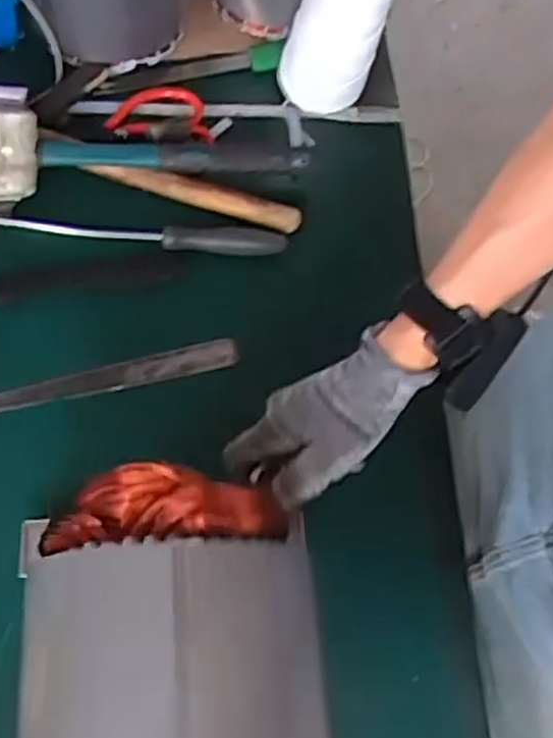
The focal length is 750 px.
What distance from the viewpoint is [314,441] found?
1.578 ft

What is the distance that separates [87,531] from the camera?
387 millimetres

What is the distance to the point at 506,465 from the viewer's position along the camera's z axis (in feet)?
1.828

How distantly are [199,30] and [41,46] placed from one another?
5.94 inches

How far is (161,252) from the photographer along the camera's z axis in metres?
0.618

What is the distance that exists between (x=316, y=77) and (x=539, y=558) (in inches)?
16.90

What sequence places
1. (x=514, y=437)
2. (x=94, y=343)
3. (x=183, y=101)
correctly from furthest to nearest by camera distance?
(x=183, y=101)
(x=94, y=343)
(x=514, y=437)

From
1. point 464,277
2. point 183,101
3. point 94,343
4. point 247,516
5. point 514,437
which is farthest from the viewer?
point 183,101

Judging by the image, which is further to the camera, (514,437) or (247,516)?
(514,437)

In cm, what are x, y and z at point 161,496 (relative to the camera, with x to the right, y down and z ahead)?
(-5.9, 6.4, 38.0)

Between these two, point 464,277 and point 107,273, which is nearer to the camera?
point 464,277

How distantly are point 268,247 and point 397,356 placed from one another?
198 millimetres

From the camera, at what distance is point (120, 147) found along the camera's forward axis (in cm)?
61.8

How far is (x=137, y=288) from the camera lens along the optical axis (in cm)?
61.9

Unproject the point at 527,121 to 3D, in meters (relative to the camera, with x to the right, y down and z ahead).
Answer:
(0.633, -0.633, 1.951)

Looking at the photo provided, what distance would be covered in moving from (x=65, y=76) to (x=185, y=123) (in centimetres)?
12.2

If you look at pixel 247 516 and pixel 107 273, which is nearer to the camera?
pixel 247 516

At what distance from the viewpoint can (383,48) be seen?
2.110 feet

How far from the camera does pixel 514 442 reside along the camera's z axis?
55.0cm

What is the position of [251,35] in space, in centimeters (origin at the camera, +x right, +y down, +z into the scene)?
(-2.5, -32.3, 70.9)

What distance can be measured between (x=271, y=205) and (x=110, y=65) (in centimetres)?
20.1

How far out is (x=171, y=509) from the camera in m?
0.375

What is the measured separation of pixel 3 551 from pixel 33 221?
0.266 m
